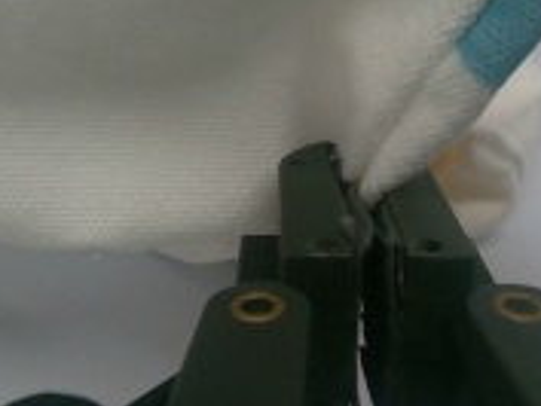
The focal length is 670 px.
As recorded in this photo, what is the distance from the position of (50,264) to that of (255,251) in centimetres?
8.3

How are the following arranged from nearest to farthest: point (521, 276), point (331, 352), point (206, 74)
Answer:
1. point (331, 352)
2. point (206, 74)
3. point (521, 276)

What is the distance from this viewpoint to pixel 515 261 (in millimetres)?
146

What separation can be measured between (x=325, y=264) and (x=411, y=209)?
0.65 inches

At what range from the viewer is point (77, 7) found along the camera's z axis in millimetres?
89

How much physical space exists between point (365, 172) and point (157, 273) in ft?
0.23

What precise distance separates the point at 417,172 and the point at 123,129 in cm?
4.7

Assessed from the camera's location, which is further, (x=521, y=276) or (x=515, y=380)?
(x=521, y=276)

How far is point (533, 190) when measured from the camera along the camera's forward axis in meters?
0.15

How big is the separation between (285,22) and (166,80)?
0.02 m

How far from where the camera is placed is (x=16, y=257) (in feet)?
0.53

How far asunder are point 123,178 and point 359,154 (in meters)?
0.04

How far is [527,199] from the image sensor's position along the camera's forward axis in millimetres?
154

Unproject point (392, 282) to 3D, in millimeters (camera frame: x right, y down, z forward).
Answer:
(15, 10, 81)

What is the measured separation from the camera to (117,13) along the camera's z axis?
90mm

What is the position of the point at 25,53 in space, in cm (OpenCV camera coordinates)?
(-3.4, -2.1, 9.3)

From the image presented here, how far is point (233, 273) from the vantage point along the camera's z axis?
0.15m

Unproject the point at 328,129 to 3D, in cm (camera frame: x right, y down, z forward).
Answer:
(1.0, -1.2, 10.9)

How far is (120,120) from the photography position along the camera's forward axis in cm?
10.6

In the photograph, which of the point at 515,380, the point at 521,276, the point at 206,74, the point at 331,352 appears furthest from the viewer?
the point at 521,276

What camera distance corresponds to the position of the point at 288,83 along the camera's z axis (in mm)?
105

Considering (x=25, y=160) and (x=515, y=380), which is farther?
(x=25, y=160)

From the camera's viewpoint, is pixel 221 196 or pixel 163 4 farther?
pixel 221 196
